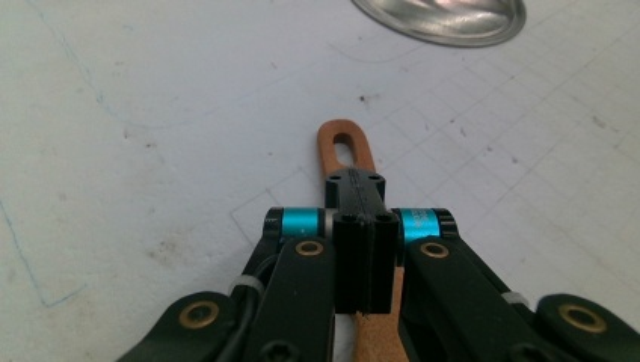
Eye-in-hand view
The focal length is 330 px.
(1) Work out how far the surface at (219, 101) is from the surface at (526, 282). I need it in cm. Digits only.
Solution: 17.1
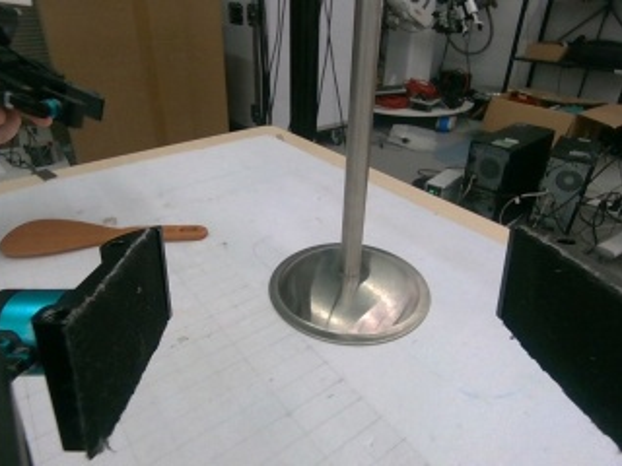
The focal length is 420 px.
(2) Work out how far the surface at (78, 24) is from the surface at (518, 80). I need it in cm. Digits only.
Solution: 323.7
